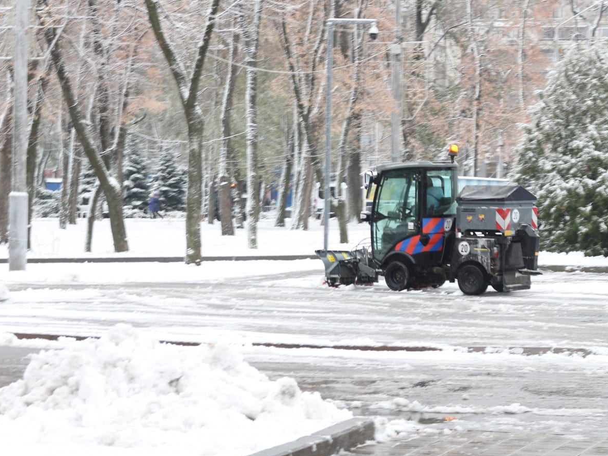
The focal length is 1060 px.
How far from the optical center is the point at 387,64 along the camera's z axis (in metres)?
41.0

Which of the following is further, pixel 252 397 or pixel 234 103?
pixel 234 103

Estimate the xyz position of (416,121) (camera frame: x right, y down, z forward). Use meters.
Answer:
(4.79, -4.57, 45.14)

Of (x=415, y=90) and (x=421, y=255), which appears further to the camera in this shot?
(x=415, y=90)

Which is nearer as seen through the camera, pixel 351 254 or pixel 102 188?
pixel 351 254

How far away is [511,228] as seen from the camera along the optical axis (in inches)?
806

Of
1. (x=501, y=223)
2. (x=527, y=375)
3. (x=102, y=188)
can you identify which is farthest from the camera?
(x=102, y=188)

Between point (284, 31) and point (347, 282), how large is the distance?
1445cm

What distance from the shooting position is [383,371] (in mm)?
10831

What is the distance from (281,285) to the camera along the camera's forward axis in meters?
22.8

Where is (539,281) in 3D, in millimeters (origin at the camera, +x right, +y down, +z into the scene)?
(5199, 1189, 23373)

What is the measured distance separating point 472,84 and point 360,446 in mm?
41144

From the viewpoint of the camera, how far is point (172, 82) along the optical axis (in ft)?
177

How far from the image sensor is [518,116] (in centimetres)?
4700

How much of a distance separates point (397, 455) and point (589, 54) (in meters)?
24.7

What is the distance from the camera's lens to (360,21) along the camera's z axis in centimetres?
3102

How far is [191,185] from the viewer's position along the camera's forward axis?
27.2 meters

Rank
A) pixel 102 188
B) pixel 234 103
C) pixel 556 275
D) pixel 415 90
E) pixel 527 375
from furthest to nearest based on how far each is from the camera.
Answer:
pixel 234 103
pixel 415 90
pixel 102 188
pixel 556 275
pixel 527 375

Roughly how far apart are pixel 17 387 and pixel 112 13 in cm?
2241

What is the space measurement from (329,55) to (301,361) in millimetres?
21766

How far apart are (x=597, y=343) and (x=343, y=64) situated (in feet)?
91.0

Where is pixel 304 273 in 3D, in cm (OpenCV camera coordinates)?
(0, 114, 2617)

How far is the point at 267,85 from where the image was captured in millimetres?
51376
